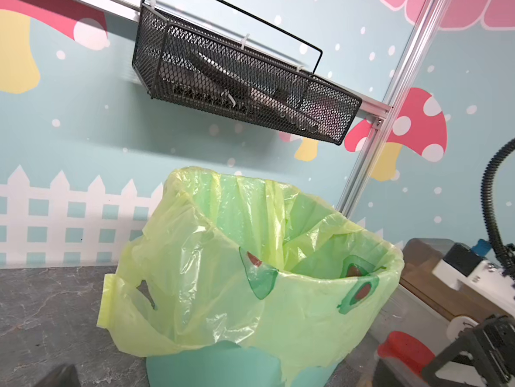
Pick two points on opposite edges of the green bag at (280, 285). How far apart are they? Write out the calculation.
Real size ≈ 24.1 cm
Edge pixels: (123, 249), (380, 308)
Size in pixels = √((380 - 123)² + (308 - 249)²) = 264 px
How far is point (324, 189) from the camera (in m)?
0.850
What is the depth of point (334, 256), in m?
0.361
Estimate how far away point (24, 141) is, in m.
0.465
